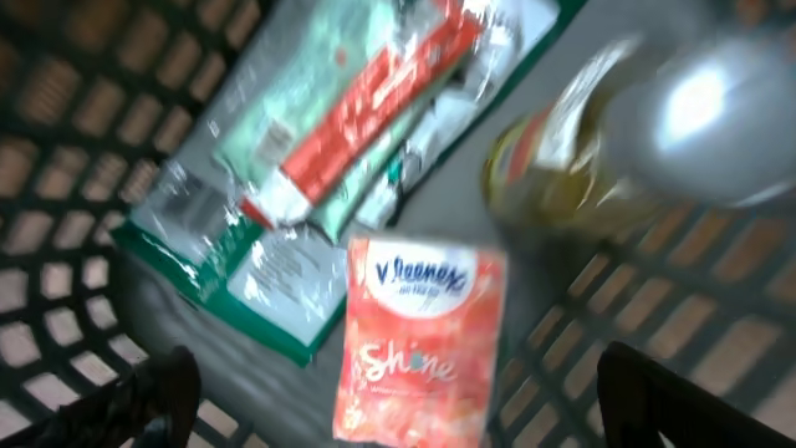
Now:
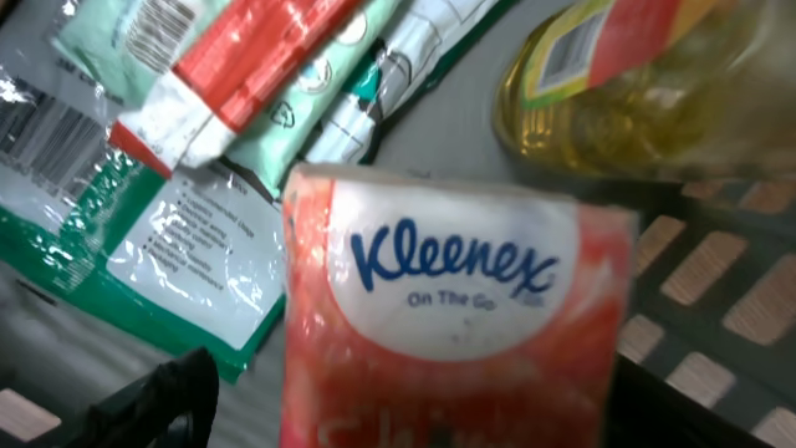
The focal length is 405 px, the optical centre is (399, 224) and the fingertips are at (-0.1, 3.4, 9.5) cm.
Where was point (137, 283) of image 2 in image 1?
[245, 298]
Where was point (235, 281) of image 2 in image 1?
[307, 298]
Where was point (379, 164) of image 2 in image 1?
[400, 222]
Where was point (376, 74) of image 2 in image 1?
[399, 164]
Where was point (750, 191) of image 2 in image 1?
[644, 237]
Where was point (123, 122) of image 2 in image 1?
[249, 200]
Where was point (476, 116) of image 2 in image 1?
[468, 186]
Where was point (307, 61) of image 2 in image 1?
[356, 162]
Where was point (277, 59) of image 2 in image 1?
[338, 162]
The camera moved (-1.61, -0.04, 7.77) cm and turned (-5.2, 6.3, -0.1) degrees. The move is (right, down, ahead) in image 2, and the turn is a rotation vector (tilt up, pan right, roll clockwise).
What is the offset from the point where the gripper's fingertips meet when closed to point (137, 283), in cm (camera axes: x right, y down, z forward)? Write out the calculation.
Match in image 1: (245, 298)
Lens distortion: small
Corrected for the turn = (245, 298) rotated by (5.2, -6.3, 0.1) degrees = (194, 263)
Shift in x = 194 - 137 = 57 px
Pixels from centre = 194 - 399 = -205 px
Depth = (focal length * move right - pixels from centre * move ahead) / shift = (405 * (-1.61) - (-205) * 7.77) / 57 = (-652.05 - (-1592.85)) / 57 = 940.8 / 57 = 16.5 cm
Right of the camera = (x - centre x) * depth / focal length = (137 - 399) * 16.5 / 405 = -10.7 cm
Down from the camera = (y - centre y) * depth / focal length = (283 - 224) * 16.5 / 405 = 2.4 cm
Offset = (right, down, depth) - fingertips = (-10.7, 2.4, 16.5) - (-0.1, 3.4, 9.5) = (-10.6, -1.0, 7.0) cm
If I closed now, would that point be between the fingertips? no
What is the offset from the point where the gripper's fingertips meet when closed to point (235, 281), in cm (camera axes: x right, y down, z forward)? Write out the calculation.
Match in image 1: (307, 298)
Lens distortion: small, but there's too little parallax to triangulate reliably
Depth ~ 15.8 cm
Right of the camera = (x - centre x) * depth / focal length = (235 - 399) * 15.8 / 405 = -6.4 cm
Down from the camera = (y - centre y) * depth / focal length = (281 - 224) * 15.8 / 405 = 2.2 cm
Offset = (right, down, depth) - fingertips = (-6.4, 2.2, 15.8) - (-0.1, 3.4, 9.5) = (-6.3, -1.2, 6.3) cm
If I closed now, would that point be between the fingertips? no
